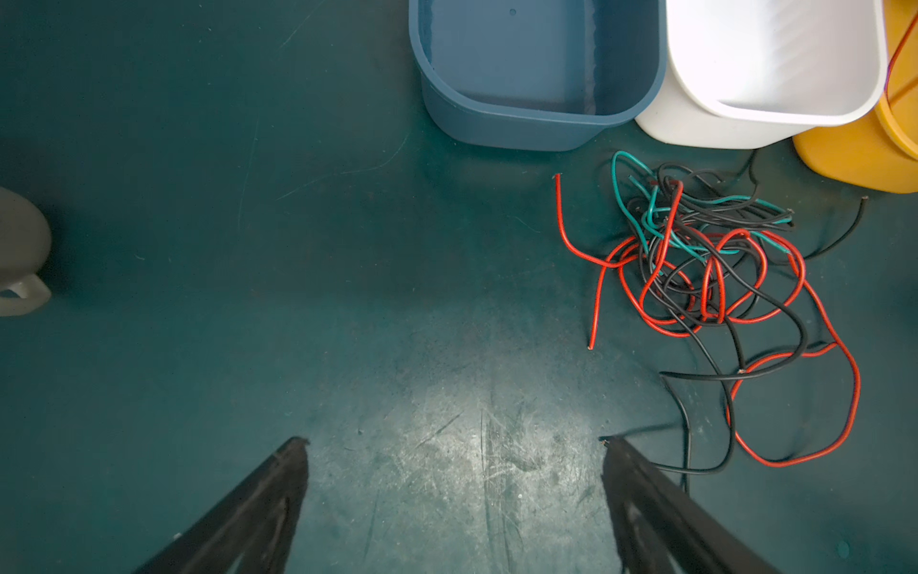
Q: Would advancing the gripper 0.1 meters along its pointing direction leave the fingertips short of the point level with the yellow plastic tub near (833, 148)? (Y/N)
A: Y
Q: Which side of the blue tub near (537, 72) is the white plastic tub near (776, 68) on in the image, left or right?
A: right
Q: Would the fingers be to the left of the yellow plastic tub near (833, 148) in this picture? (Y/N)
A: Y
